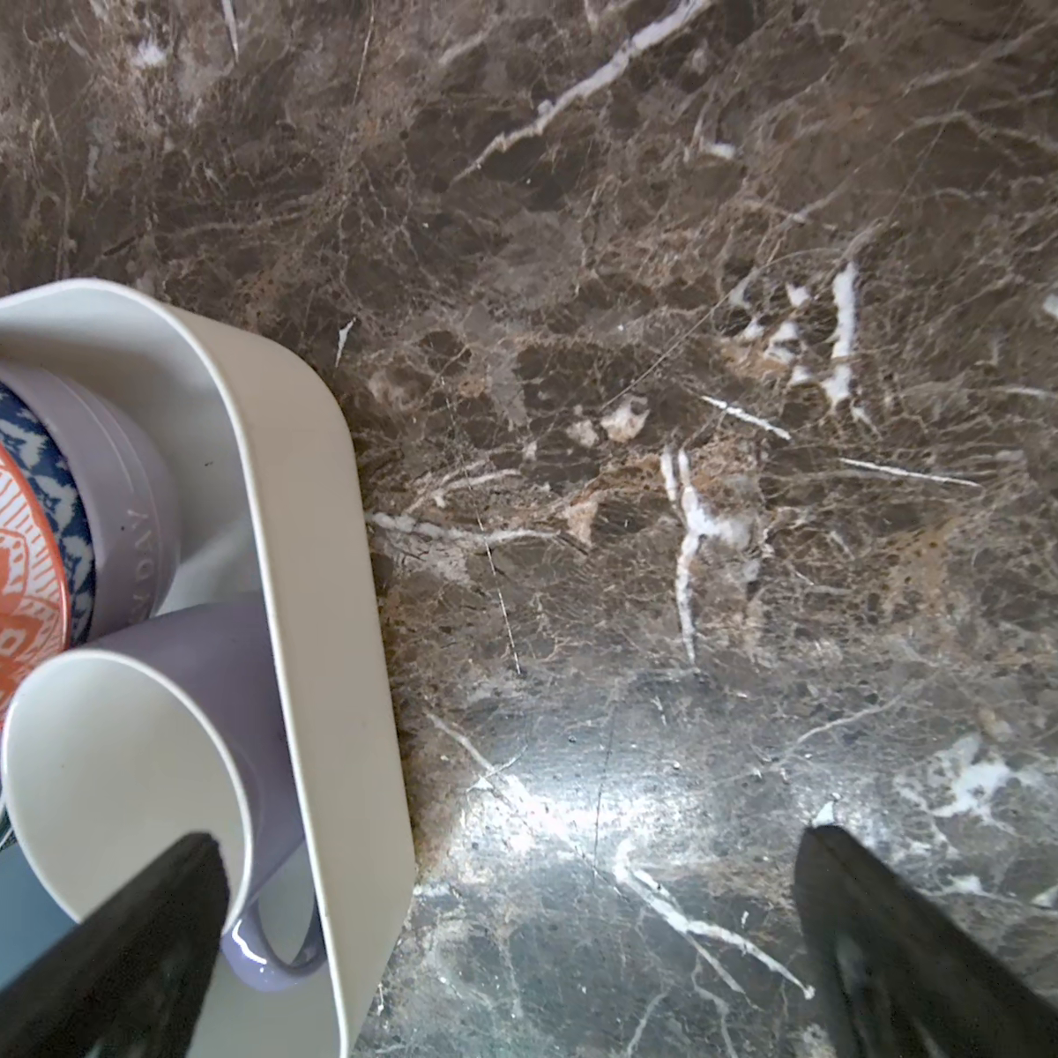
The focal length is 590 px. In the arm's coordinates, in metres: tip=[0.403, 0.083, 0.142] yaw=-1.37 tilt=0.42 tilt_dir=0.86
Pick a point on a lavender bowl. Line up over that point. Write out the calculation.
Lavender bowl: at (135, 495)
Spot straight below the gripper: (599, 622)
Error right in the image ≈ -0.154 m
Error up in the image ≈ 0.044 m
Image right, in the arm's axes = (cos(yaw), sin(yaw)) = (cos(-1.37), sin(-1.37)) = (0.199, -0.980)
Image up, in the arm's axes = (-sin(yaw), cos(yaw)) = (0.980, 0.199)
Move = error right · image right + error up · image up = -0.154 · (0.199, -0.980) + 0.044 · (0.980, 0.199) = (0.012, 0.160) m
Goal = tip + move = (0.403, 0.083) + (0.012, 0.160) = (0.415, 0.243) m
Distance to move = √(0.012² + 0.160²) = 0.160 m
Lined up already (within 0.02 m)? 0.160 ≥ 0.02, so no
